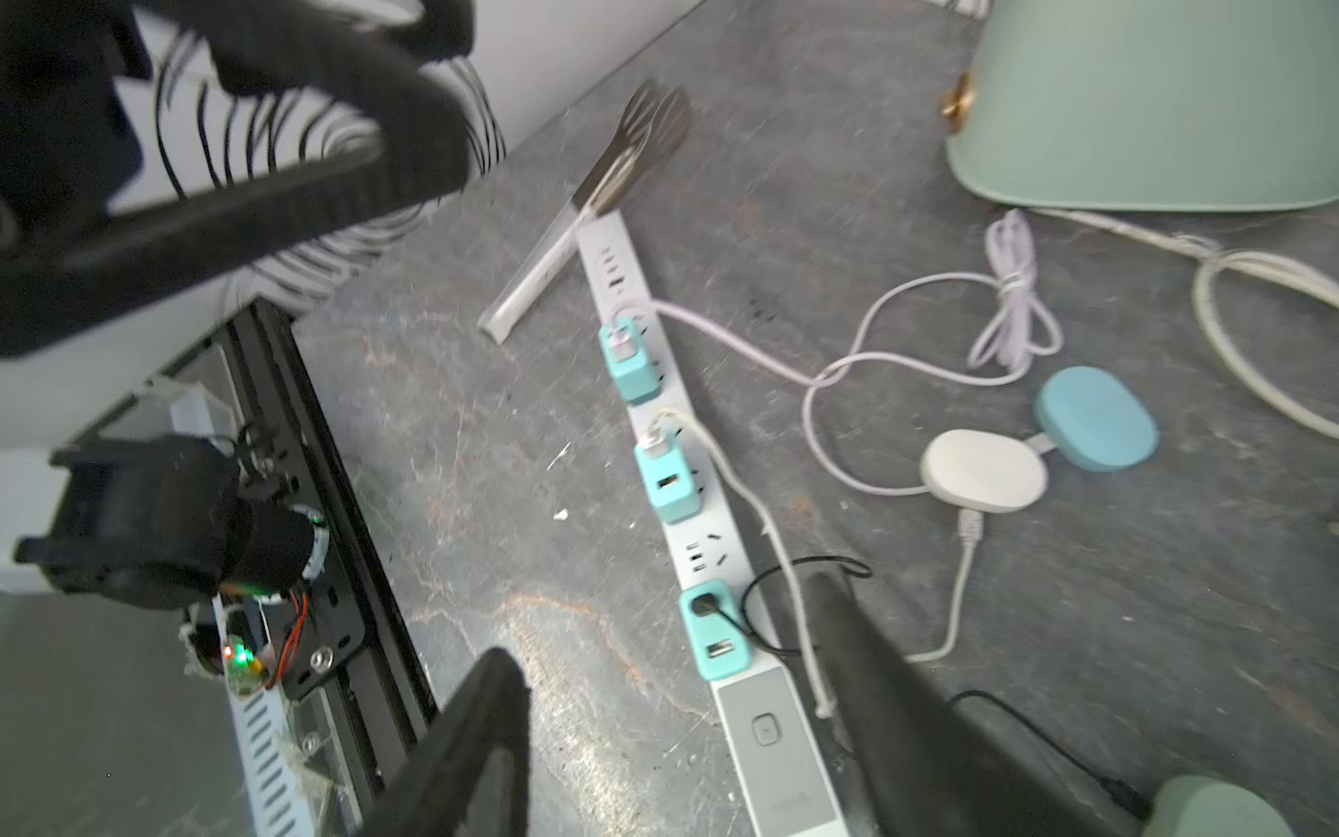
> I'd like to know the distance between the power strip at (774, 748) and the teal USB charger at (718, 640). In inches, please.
~2.2in.
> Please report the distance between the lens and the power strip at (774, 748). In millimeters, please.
~252mm.
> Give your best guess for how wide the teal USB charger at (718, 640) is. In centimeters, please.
~3.2cm.
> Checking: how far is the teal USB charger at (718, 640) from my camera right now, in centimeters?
~27.5cm.
